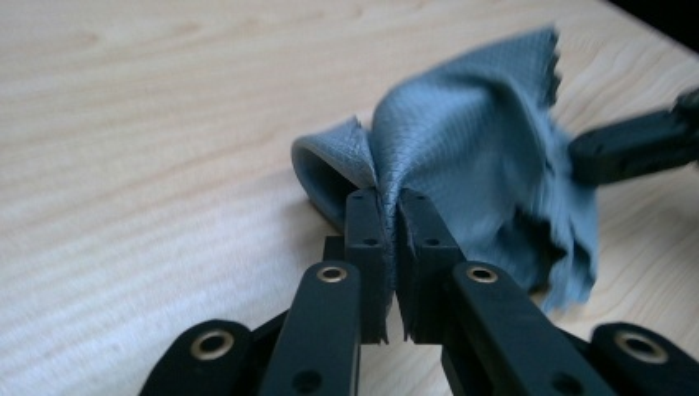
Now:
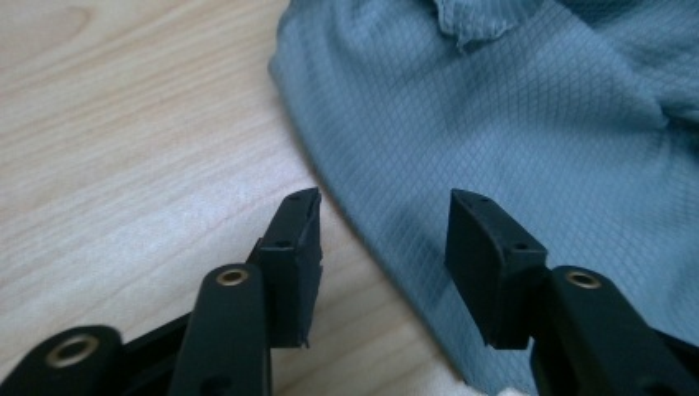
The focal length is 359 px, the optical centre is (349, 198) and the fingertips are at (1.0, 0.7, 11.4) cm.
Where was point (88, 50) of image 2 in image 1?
[90, 57]
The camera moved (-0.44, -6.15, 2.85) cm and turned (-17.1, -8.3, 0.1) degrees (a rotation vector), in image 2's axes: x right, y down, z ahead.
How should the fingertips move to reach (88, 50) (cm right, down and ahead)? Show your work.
In image 1: (90, 57)
Lens distortion: small
Corrected for the turn = (90, 57) rotated by (17.1, 8.3, -0.1) degrees = (125, -65)
Disparity in y = -65 - 50 = -115 px
Pixels from centre = -65 - 198 = -263 px
Depth = (focal length * move down - pixels from centre * move ahead) / disparity = (359 * (-6.15) - (-263) * 2.85) / (-115) = (-2207.85 - (-749.55)) / (-115) = -1458.3 / (-115) = 12.7 cm
Right of the camera ~ -9.4 cm
Down from the camera ~ -5.3 cm
Offset = (right, down, depth) - fingertips = (-9.4, -5.3, 12.7) - (1.0, 0.7, 11.4) = (-10.4, -6.0, 1.3) cm
Between the fingers? no
